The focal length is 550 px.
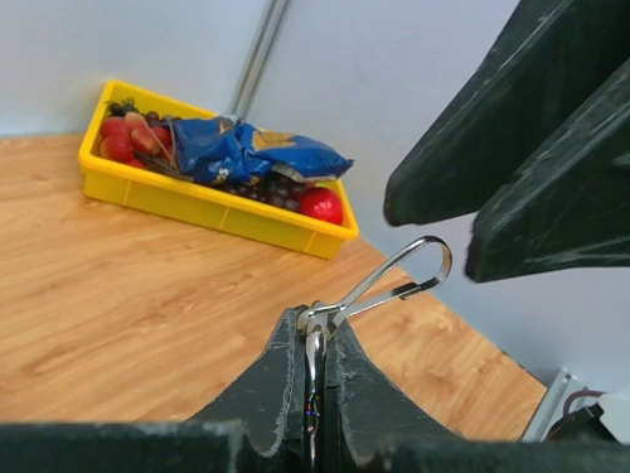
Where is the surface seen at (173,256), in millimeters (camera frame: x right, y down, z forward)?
(-170, 24, 654)

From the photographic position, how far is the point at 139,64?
83.6 cm

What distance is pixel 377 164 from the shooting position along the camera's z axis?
923mm

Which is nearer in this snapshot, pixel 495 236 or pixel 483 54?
pixel 495 236

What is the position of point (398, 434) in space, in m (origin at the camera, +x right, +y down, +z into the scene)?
(0.011, 0.026, 0.070)

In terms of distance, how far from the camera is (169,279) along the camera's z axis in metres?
0.621

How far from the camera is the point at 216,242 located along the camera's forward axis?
2.336ft

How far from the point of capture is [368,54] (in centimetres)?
89.4

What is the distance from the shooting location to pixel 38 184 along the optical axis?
0.657 metres

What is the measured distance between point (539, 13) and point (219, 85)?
920 mm

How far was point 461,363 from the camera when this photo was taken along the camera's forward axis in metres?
0.726

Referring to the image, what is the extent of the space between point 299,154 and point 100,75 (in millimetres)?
319

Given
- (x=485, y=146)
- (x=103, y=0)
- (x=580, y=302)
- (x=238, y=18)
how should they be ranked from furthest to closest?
(x=238, y=18) → (x=580, y=302) → (x=103, y=0) → (x=485, y=146)

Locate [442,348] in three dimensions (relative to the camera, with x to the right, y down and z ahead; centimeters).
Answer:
(17.4, 15.3, 73.6)

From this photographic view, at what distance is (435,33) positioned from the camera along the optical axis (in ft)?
2.701

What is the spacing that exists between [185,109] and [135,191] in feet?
0.788

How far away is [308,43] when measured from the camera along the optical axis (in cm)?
95.4

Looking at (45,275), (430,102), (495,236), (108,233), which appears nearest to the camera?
(495,236)

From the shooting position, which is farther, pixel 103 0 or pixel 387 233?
pixel 387 233

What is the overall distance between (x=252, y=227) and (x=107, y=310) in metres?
0.241

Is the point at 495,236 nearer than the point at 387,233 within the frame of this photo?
Yes

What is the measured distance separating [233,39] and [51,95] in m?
0.331

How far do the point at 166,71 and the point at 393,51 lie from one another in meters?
0.363
